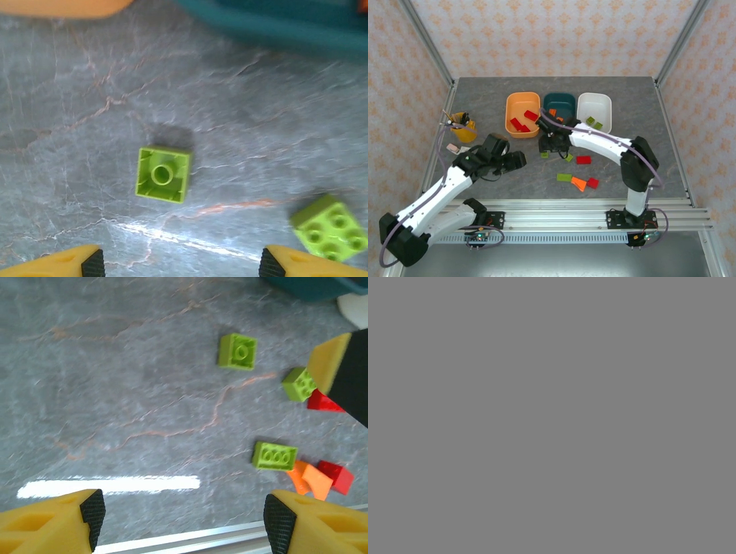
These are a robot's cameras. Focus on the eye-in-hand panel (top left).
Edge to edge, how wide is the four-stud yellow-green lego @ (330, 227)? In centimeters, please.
3.4

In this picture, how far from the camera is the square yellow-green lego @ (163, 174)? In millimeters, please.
171

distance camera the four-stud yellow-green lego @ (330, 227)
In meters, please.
0.152

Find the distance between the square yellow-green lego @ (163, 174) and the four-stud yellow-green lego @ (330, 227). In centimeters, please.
10.6

